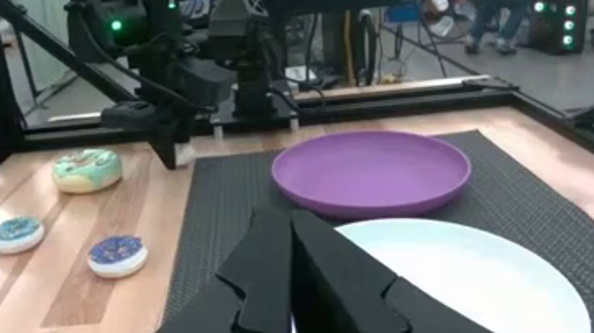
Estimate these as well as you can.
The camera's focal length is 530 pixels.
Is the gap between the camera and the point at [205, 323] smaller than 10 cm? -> Yes
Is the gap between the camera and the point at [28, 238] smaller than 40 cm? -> No
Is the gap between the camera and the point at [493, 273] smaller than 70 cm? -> Yes
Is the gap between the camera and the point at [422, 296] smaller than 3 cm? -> No
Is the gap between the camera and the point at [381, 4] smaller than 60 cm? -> No
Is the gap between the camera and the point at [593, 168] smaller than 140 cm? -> Yes
